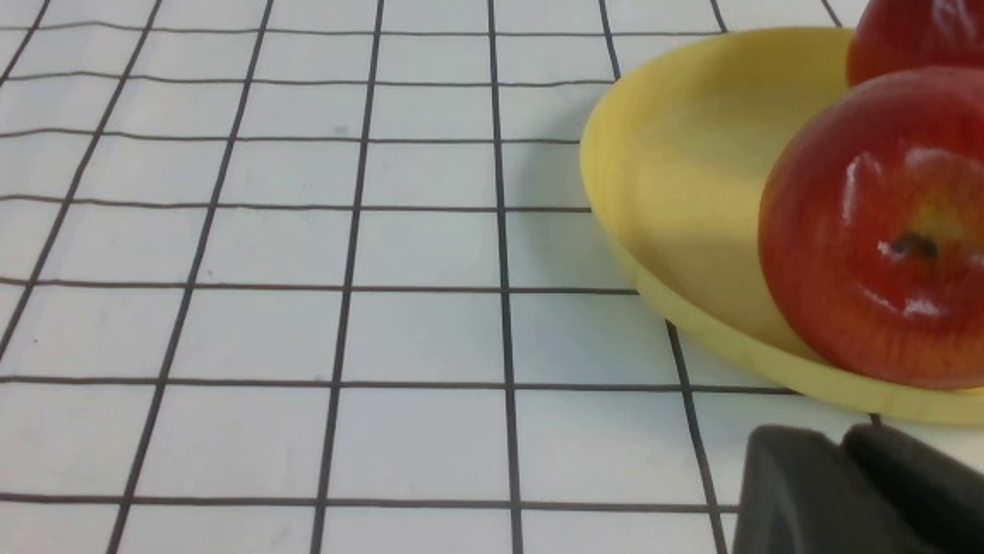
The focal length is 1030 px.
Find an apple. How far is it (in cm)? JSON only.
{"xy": [871, 206], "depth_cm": 25.0}
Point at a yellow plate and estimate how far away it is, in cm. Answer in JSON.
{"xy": [684, 138], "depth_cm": 37.1}
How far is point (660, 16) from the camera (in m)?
0.44
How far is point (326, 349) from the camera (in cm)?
30.1
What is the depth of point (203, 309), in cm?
31.5
